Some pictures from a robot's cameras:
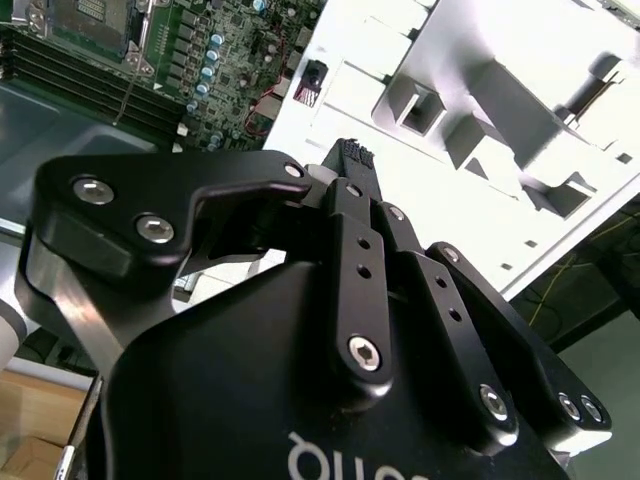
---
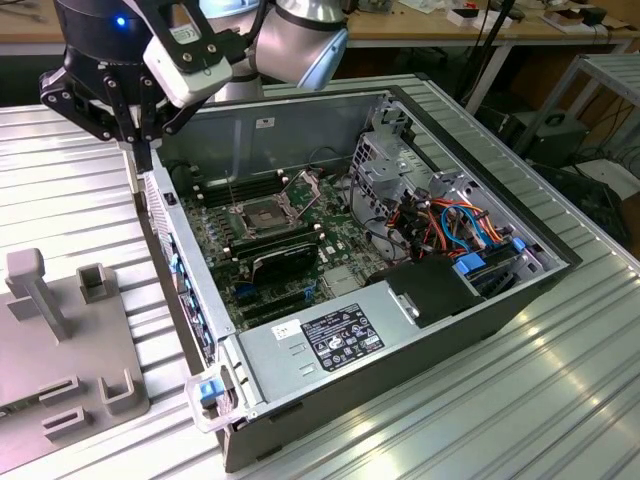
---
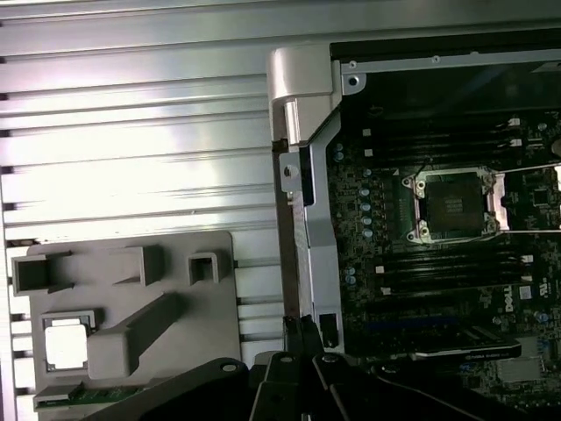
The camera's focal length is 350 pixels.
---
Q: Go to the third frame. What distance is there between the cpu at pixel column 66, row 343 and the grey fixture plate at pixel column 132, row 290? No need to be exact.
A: 8 centimetres
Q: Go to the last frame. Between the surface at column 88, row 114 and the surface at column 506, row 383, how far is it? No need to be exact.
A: 52 centimetres
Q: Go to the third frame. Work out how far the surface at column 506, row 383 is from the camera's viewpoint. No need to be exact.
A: 35 centimetres
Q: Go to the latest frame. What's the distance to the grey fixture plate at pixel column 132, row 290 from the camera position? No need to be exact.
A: 36 centimetres
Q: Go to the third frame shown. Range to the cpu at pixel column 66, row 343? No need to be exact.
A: 35 centimetres
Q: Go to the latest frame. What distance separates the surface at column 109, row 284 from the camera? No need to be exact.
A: 36 centimetres
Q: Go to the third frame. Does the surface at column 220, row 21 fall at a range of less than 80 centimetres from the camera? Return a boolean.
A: true
